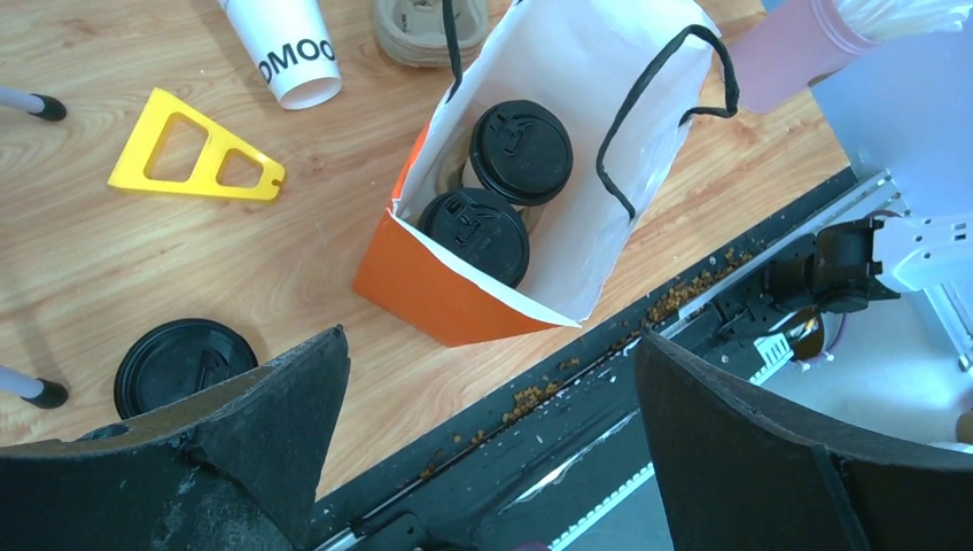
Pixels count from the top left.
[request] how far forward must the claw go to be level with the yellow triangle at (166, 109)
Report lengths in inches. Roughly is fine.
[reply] I'd say 12 in.
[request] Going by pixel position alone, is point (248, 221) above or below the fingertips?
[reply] In the image, point (248, 221) is above the fingertips.
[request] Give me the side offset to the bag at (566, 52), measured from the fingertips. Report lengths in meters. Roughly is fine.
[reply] It comes to 0.05 m to the right.
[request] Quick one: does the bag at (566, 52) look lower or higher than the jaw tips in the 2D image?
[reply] The bag at (566, 52) is higher in the 2D image.
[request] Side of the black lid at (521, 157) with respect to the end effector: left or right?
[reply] Hmm, right.
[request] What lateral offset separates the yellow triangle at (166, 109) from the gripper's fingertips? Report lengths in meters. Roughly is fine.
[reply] Roughly 0.28 m to the left for the yellow triangle at (166, 109).
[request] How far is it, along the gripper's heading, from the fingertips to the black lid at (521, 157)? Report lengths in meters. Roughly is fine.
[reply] Still 0.25 m.
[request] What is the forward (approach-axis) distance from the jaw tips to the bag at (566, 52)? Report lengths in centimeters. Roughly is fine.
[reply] The bag at (566, 52): 29 cm.
